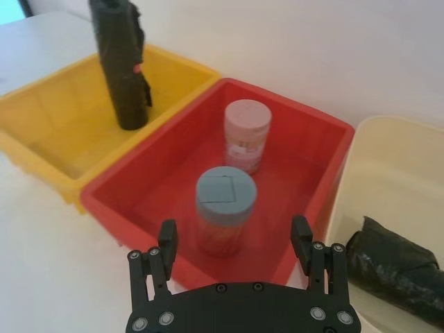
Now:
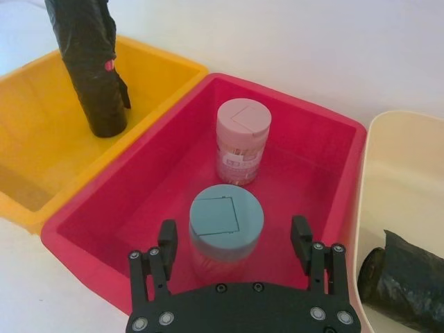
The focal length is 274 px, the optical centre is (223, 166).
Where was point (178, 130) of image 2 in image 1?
[192, 125]
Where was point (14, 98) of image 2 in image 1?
[57, 93]
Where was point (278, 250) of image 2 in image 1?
[272, 230]
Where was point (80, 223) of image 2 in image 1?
[109, 193]
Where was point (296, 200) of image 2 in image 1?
[292, 191]
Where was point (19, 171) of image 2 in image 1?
[57, 154]
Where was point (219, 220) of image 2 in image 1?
[219, 193]
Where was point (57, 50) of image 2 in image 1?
[94, 55]
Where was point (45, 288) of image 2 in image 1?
[76, 247]
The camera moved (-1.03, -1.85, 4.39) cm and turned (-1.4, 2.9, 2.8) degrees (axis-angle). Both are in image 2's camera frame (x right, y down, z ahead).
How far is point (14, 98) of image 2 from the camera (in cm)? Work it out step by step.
In image 1: (57, 93)
Lens distortion: small
Without the rotation = (57, 93) rotated by (1.4, -2.9, -2.8) degrees = (33, 92)
Parallax in x = 33 − 14 = 19 px
Pixels from centre = 33 − 223 = -190 px
Depth = (focal length × move right − pixels from centre × move ahead) / parallax = (274 × (-1.03) − (-190) × 4.39) / 19 = (-282.22 − (-834.1)) / 19 = 551.88 / 19 = 29.0 cm
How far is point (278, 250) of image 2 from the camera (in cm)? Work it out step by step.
In image 1: (272, 230)
Lens distortion: small
Without the rotation = (272, 230) rotated by (1.4, -2.9, -2.8) degrees = (260, 220)
Parallax in y = 220 − 250 = -30 px
Pixels from centre = 220 − 166 = 54 px
Depth = (focal length × move down − pixels from centre × move ahead) / parallax = (274 × (-1.85) − 54 × 4.39) / (-30) = (-506.9 − 237.06) / (-30) = -743.96 / (-30) = 24.8 cm
